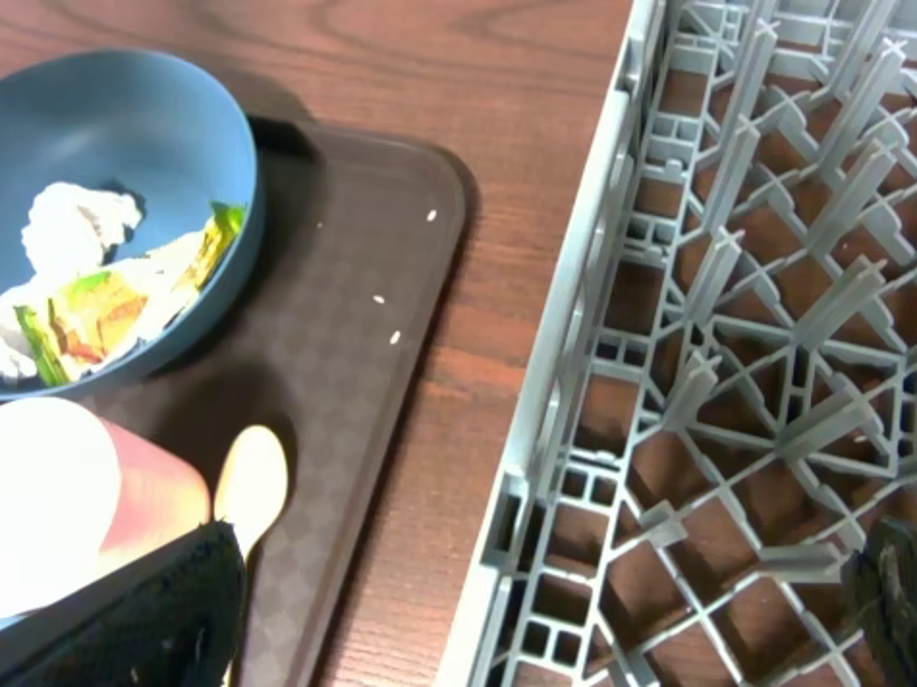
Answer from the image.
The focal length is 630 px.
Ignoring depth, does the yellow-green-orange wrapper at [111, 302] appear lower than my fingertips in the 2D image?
nope
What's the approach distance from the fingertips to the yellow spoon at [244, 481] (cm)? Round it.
17 cm
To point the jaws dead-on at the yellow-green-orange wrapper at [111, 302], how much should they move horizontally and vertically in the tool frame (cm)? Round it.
left 22 cm, down 4 cm
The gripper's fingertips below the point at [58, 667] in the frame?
nope
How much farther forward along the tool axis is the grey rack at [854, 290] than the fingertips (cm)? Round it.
15 cm
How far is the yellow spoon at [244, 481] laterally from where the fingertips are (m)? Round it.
left 0.14 m
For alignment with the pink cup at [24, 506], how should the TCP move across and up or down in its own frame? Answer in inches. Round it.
left 7 in, down 3 in
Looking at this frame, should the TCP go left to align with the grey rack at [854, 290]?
nope
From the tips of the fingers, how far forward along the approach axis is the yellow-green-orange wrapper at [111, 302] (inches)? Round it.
9 in
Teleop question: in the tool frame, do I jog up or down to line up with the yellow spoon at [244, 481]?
down
